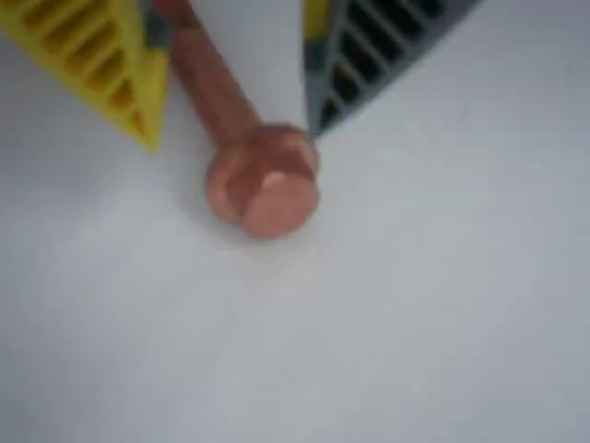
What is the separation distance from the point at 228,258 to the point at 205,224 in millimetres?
18

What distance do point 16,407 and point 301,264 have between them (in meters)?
0.16

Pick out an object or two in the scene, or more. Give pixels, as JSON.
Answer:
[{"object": "copper bolt", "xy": [262, 184]}]

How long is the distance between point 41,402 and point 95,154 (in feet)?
0.45

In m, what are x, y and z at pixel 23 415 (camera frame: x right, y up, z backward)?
(-0.130, -0.099, -0.208)

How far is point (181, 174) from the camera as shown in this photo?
155 mm

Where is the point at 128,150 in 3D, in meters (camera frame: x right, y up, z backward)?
(-0.056, 0.023, -0.150)

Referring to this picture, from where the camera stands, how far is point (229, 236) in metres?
0.17

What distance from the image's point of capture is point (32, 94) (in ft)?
0.46

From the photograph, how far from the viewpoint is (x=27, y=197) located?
0.16m

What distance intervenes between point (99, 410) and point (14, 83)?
0.516ft

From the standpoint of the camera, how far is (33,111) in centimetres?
14.2

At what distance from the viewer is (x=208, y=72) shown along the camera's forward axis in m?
0.13

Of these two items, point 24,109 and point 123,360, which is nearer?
point 24,109

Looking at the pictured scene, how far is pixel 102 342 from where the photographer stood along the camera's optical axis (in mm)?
190

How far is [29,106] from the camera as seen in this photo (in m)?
0.14
